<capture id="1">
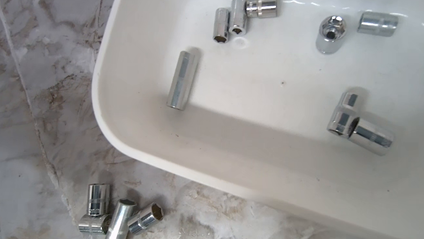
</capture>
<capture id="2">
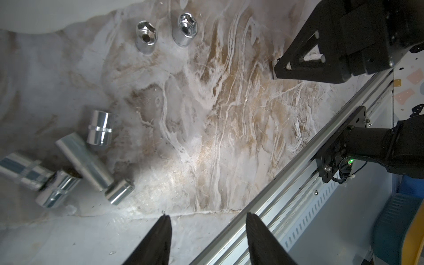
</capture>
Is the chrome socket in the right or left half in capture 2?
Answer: left
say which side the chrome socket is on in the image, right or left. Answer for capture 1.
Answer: right
